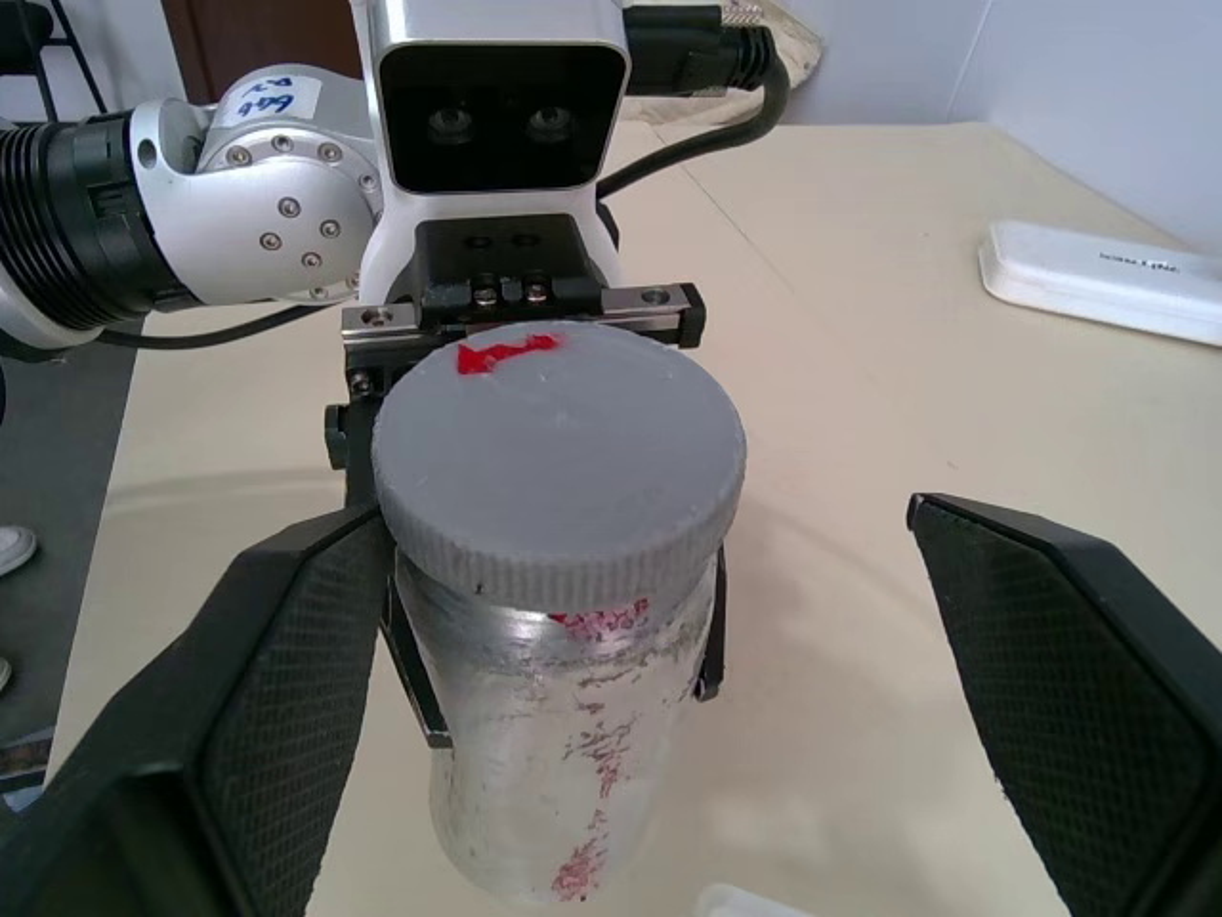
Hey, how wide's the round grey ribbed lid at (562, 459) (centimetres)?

5 centimeters

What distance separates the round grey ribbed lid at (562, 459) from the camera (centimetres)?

9 centimeters

